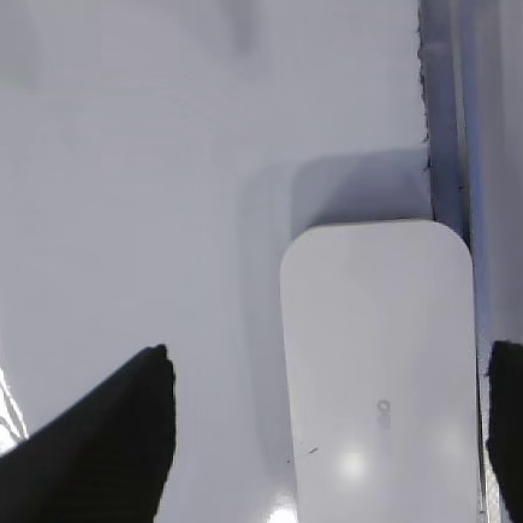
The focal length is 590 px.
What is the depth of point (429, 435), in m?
0.204
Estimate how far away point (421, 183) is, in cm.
20.8
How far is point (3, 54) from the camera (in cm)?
19.7
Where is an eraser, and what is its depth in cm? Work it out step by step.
Pixel: (379, 388)
Edge pixels: (290, 400), (475, 392)
Size in pixels = √((475 − 290)² + (400 − 392)²) = 185 px
Actual size ≈ 6.3 cm
Depth = focal length × actual size ÷ size in pixels = 590 × 6.3 ÷ 185 = 20.1 cm
